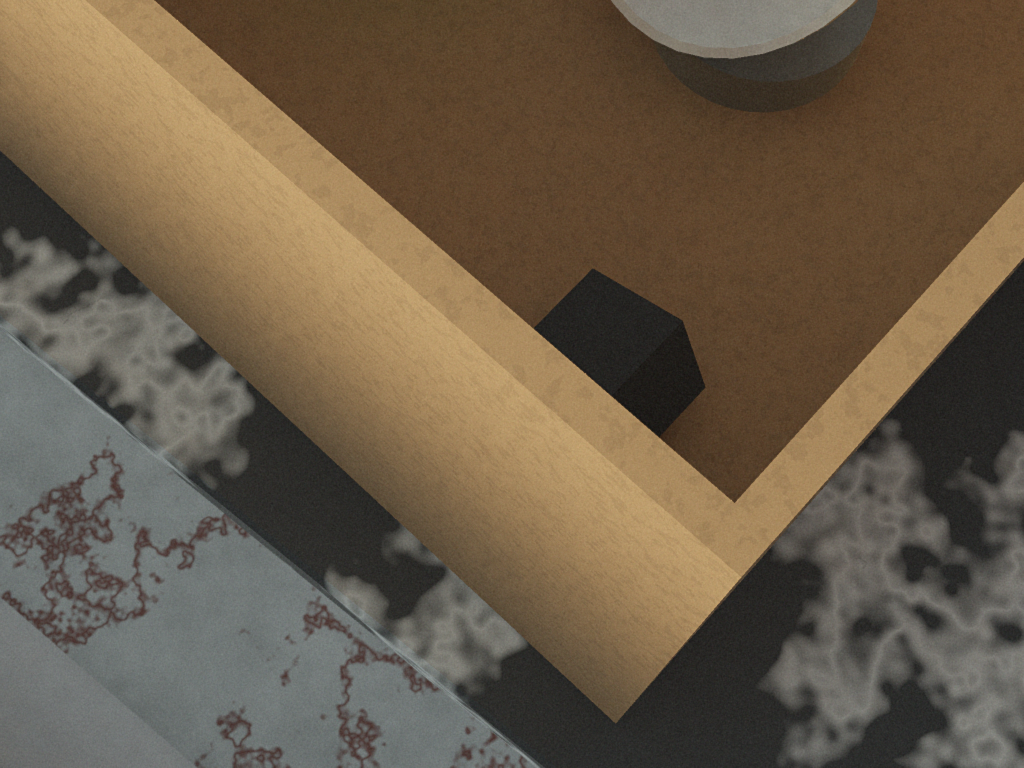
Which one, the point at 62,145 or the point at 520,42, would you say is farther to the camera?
the point at 520,42

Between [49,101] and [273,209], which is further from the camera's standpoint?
[49,101]

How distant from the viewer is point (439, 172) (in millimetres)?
446

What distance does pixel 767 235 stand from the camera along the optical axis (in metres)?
0.44

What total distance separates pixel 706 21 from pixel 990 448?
156 mm

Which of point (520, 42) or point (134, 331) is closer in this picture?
point (134, 331)

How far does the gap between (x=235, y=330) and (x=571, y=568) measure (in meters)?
0.14

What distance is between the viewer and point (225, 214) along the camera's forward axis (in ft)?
0.85

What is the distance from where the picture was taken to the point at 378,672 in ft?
3.53

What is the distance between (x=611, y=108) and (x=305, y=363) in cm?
17.6

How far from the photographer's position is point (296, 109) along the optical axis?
1.485 ft

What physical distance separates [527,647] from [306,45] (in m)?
0.21

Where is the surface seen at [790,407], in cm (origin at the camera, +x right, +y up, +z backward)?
(8.3, -0.7, -42.2)

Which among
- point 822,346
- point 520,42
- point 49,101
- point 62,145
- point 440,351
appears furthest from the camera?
point 520,42

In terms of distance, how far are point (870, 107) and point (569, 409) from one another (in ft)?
0.97

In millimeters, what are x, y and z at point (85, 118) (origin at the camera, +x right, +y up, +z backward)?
(-88, 55, -291)

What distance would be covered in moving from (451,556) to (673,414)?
76mm

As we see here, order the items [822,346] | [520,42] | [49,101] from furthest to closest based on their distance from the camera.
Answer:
[520,42] > [822,346] > [49,101]

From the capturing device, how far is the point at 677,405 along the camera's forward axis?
0.40 m

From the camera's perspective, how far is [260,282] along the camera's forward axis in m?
0.28

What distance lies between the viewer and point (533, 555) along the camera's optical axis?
0.950 ft

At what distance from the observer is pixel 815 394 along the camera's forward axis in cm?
42.3

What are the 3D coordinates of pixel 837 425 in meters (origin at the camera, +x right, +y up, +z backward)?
(0.045, -0.006, -0.193)
